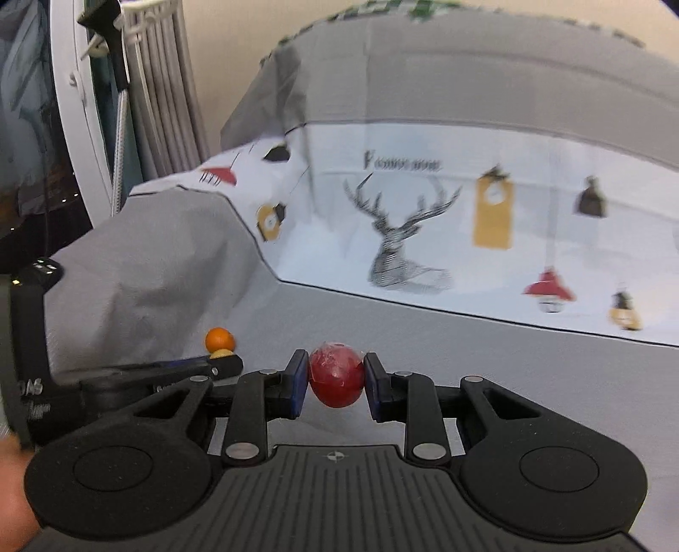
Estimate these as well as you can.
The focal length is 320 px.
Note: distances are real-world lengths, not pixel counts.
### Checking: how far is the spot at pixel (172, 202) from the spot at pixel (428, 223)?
The estimated distance from the spot at pixel (428, 223) to the spot at pixel (172, 202) is 38.5 cm.

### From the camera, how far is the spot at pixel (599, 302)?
The scene depth at the spot at pixel (599, 302) is 35.6 cm.

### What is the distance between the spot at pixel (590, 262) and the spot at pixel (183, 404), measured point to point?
Going straight from the spot at pixel (590, 262) to the spot at pixel (183, 404) covers 53.0 cm.

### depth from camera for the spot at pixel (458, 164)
The distance from the camera to the spot at pixel (458, 164) is 45.7 cm.

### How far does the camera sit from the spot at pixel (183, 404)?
The estimated depth of the spot at pixel (183, 404) from the camera is 7.4 cm.

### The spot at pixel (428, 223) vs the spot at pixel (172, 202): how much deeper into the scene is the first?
Seen from the camera, the spot at pixel (428, 223) lies further off than the spot at pixel (172, 202) by about 10.2 cm.

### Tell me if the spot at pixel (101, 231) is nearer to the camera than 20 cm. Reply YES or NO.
NO

